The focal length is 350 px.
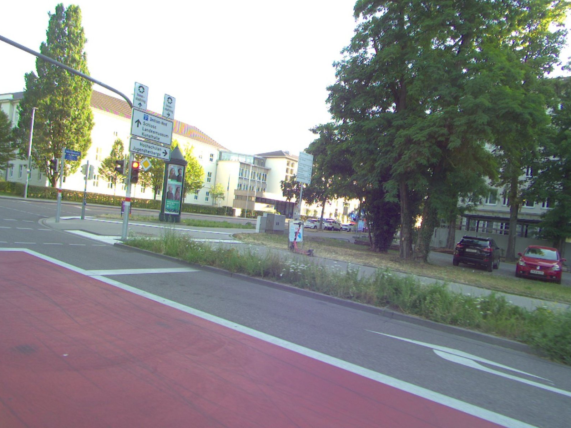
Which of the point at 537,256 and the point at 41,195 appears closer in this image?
the point at 537,256

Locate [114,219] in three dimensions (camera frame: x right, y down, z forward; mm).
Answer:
(-11756, 367, 24304)

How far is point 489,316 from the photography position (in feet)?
21.6

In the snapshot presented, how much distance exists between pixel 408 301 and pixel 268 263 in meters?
3.71

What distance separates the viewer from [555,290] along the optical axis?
1221 centimetres

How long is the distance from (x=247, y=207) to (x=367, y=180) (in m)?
51.3

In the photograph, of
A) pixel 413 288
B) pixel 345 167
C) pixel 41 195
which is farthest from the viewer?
pixel 41 195

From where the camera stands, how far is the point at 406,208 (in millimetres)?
17116

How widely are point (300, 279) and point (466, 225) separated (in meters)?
38.2

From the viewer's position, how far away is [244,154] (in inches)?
3133

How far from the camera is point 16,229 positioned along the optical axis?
12.9m

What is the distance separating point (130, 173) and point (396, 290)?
2277 centimetres

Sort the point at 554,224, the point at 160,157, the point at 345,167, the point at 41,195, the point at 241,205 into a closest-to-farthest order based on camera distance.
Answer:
the point at 160,157 → the point at 345,167 → the point at 554,224 → the point at 41,195 → the point at 241,205

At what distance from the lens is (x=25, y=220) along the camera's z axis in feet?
53.9

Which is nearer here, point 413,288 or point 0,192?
point 413,288

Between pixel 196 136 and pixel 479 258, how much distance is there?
6659 centimetres

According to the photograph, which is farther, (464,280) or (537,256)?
(537,256)

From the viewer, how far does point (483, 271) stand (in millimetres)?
17518

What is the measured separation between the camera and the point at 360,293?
758cm

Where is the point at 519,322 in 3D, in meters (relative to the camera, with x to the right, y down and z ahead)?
(4.20, 1.87, 6.23)

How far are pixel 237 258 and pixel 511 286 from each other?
9267mm

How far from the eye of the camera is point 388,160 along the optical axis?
1477cm

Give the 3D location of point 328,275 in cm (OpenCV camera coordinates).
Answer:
(111, 152, 904)
